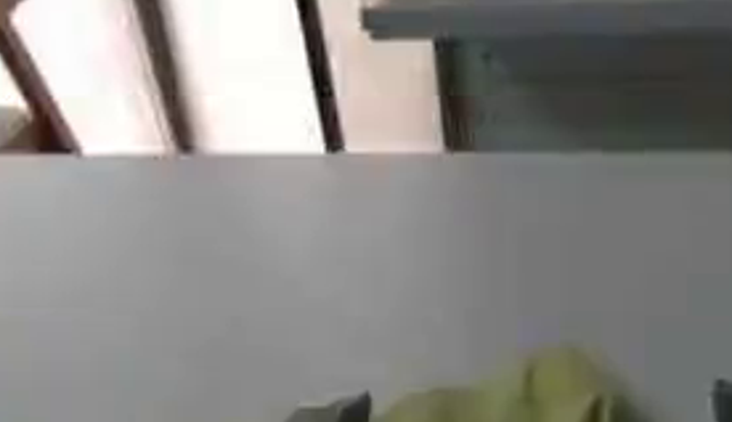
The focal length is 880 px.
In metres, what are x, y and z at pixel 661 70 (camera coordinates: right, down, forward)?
(0.433, -0.207, 1.241)

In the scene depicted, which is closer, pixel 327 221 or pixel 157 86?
pixel 327 221

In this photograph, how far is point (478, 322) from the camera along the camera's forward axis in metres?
0.318

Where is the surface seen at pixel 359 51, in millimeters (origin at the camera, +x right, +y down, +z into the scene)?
(-6, -285, 1614)

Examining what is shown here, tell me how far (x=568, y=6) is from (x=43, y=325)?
0.695m

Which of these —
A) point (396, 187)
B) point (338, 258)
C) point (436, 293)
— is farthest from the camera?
point (396, 187)

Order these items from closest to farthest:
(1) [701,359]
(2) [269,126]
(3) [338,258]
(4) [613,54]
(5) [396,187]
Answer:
(1) [701,359]
(3) [338,258]
(5) [396,187]
(4) [613,54]
(2) [269,126]

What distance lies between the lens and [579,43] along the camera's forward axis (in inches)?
50.01

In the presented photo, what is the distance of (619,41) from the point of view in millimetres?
1246

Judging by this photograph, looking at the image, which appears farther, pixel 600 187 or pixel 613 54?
pixel 613 54

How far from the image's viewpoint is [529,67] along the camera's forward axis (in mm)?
1319

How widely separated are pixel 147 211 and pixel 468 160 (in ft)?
0.523

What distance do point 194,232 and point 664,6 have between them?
639 mm

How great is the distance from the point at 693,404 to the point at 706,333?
0.038m

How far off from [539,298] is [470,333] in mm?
32

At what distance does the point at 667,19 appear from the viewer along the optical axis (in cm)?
88.6

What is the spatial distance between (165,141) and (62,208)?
5.027 ft

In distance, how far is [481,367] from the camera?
29.3 centimetres

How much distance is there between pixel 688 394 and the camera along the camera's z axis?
10.27 inches

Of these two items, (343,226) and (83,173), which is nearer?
(343,226)

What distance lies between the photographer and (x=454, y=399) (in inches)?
10.96

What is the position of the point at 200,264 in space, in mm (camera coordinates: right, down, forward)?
(-69, 23, 397)

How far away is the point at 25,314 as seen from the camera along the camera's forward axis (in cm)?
38.4
